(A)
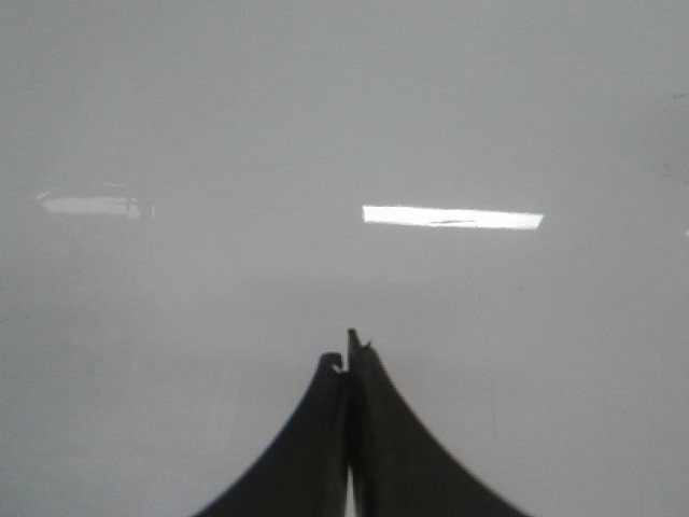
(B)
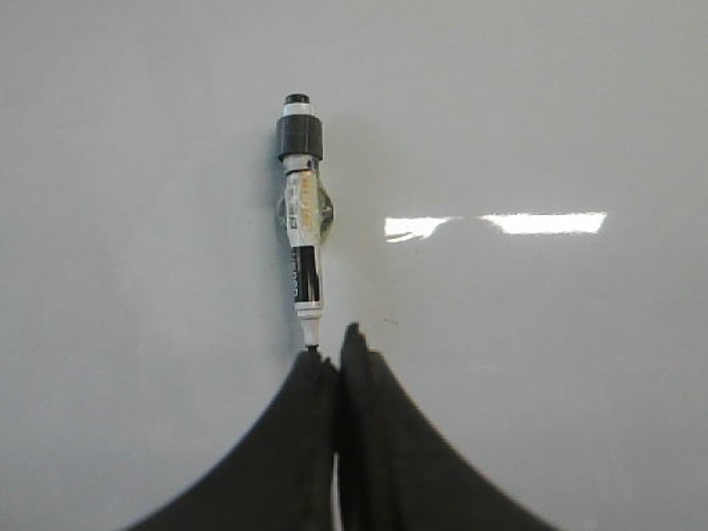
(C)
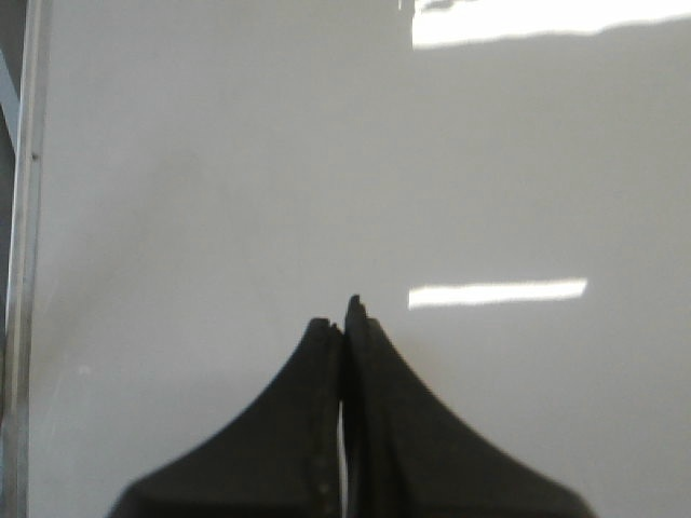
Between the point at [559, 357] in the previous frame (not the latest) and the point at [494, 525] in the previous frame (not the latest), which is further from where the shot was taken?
point at [559, 357] in the previous frame (not the latest)
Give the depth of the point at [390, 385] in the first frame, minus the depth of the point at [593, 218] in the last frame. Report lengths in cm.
-32
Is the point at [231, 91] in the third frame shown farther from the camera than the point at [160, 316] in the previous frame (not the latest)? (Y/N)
Y
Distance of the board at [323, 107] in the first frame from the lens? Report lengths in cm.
41
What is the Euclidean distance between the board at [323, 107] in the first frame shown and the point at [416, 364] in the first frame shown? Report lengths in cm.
21
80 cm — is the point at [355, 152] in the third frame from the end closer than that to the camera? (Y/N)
Y
